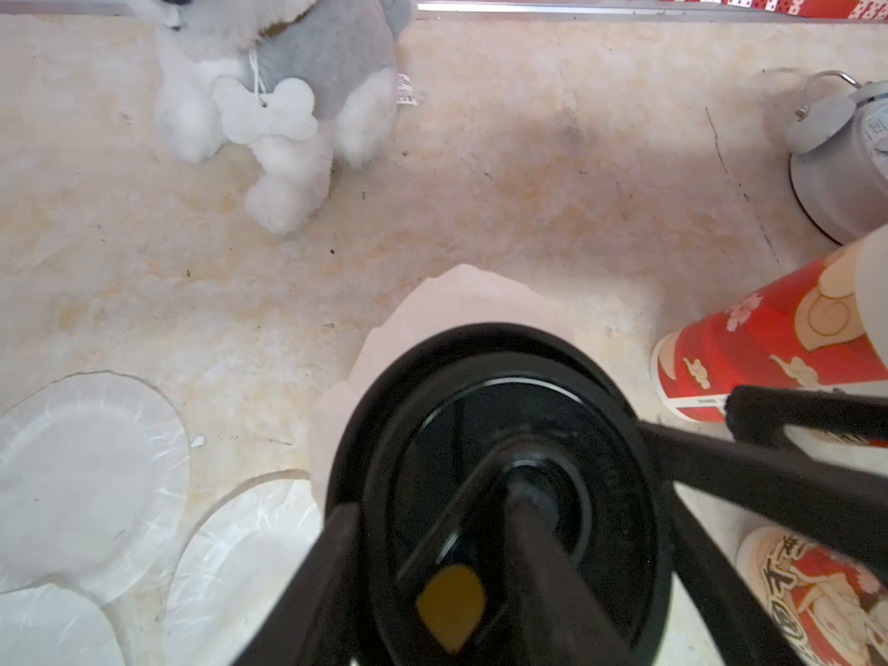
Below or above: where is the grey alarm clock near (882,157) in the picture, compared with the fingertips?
above
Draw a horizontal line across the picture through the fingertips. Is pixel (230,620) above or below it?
below
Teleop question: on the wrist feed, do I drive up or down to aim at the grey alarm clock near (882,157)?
up
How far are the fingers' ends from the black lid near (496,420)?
approx. 1.0 inches
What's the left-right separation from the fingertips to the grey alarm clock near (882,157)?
13.9 inches to the right
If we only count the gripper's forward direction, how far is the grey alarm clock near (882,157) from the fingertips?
approx. 10.8 inches
